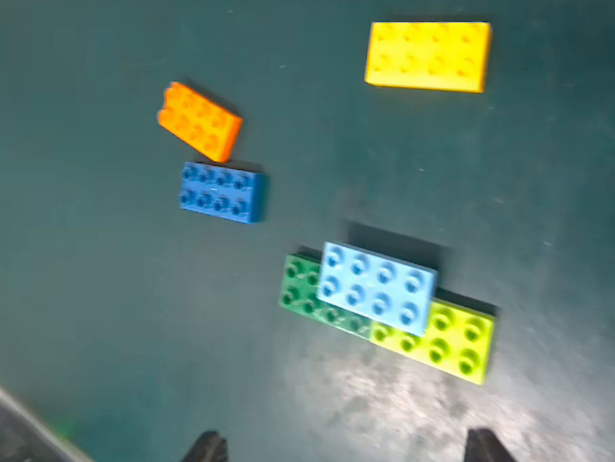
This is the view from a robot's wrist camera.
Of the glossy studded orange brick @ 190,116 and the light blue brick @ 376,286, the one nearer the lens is the light blue brick.
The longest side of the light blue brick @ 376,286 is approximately 0.064 m.
